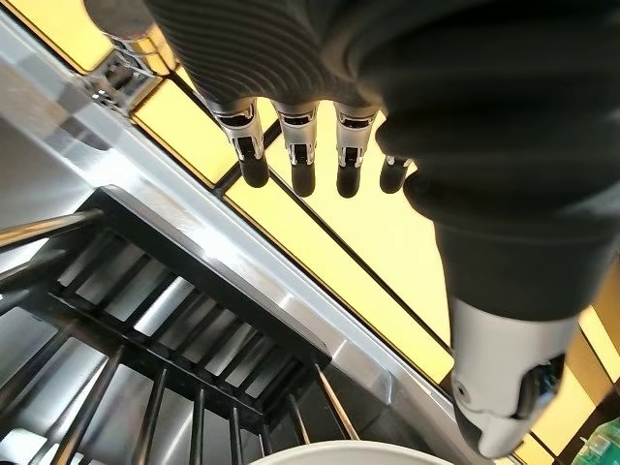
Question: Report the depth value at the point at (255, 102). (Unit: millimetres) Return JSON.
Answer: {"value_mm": 111}

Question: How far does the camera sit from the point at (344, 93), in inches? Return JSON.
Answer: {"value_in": 3.2}

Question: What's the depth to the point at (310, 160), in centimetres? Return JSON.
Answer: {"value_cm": 17.5}

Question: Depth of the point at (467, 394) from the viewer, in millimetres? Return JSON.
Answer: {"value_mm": 91}

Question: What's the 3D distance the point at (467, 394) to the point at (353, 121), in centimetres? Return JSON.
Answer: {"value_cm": 11.6}

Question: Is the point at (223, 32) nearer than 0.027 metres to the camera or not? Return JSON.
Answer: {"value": false}

